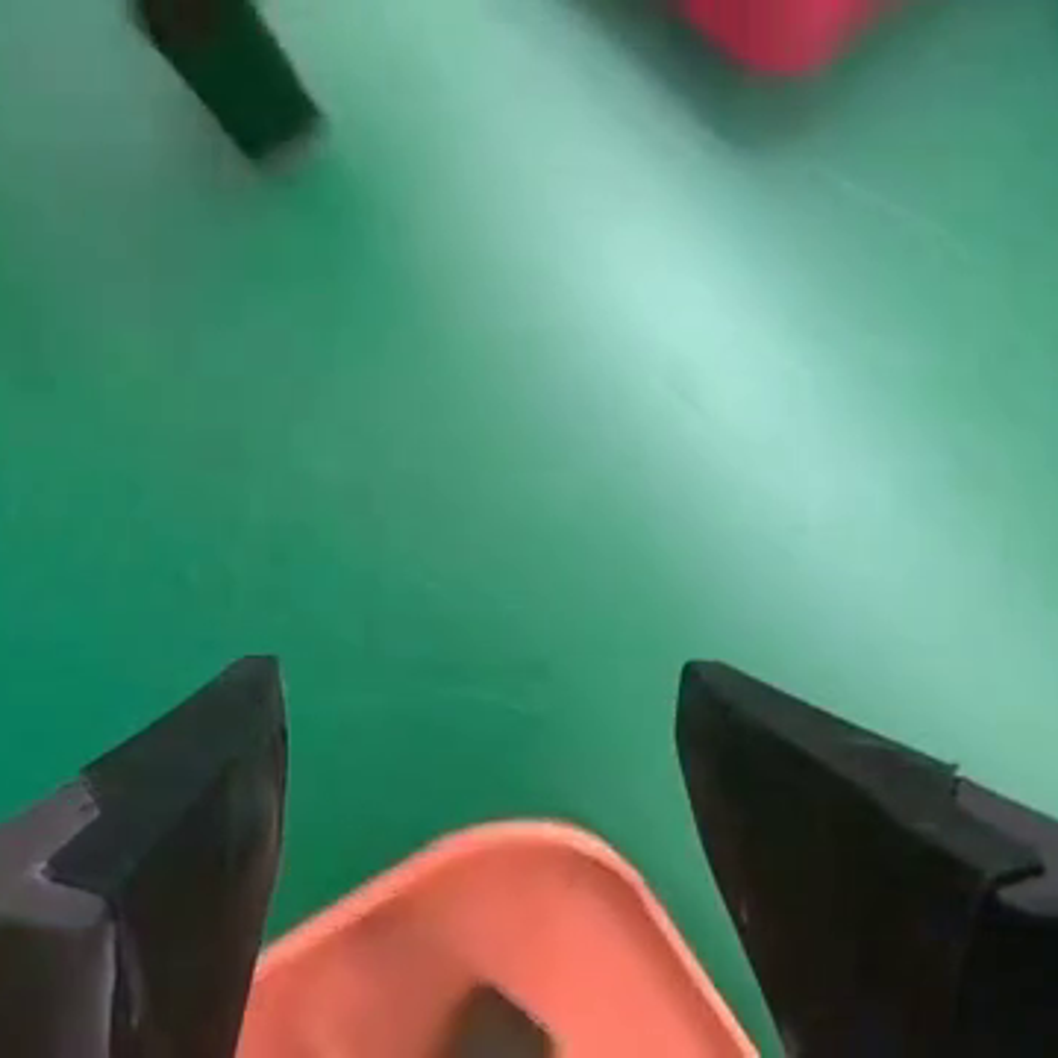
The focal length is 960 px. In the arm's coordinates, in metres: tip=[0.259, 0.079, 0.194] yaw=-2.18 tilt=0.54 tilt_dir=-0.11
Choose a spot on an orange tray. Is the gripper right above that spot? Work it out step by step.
Orange tray: at (518, 912)
Where the gripper would land: (606, 658)
Gap right in the picture ≈ -0.028 m
Gap up in the picture ≈ -0.079 m
Picture right, in the arm's axes = (cos(yaw), sin(yaw)) = (cos(-2.18), sin(-2.18)) = (-0.572, -0.820)
Picture up, in the arm's axes = (-sin(yaw), cos(yaw)) = (0.820, -0.572)
Move = gap right × picture right + gap up × picture up = -0.028 × (-0.572, -0.820) + (-0.079) × (0.820, -0.572) = (-0.049, 0.068) m
Goal = tip + move = (0.259, 0.079) + (-0.049, 0.068) = (0.210, 0.147) m
Distance to move = √((-0.049)² + 0.068²) = 0.084 m
Lined up (within 0.02 m)? 0.084 ≥ 0.02, so no
